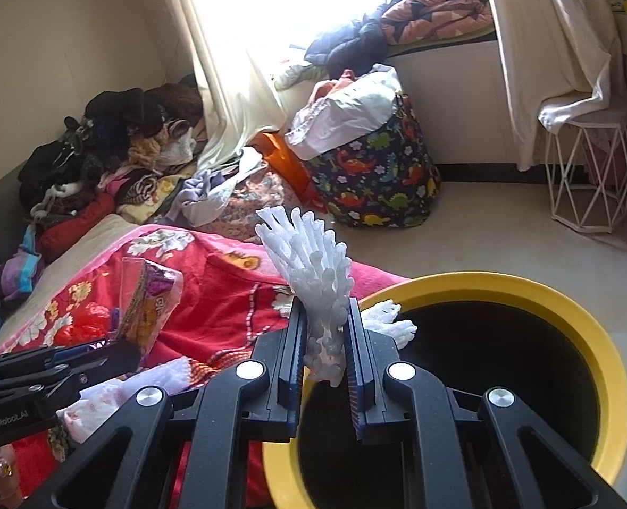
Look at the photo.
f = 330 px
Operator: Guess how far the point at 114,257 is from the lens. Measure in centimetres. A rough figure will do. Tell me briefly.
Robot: The camera sees the point at 114,257 at a depth of 73 centimetres.
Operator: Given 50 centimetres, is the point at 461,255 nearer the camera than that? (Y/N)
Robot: N
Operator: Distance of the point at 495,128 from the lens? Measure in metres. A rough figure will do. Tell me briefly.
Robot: From where the picture was taken, the point at 495,128 is about 1.14 metres away.
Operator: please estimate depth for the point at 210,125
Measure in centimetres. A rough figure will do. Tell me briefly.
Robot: Seen from the camera, the point at 210,125 lies at a depth of 176 centimetres.
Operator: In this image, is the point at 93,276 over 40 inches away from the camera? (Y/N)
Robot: N
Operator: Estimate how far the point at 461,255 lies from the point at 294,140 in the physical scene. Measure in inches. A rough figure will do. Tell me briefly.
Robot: The estimated distance from the point at 461,255 to the point at 294,140 is 29 inches.
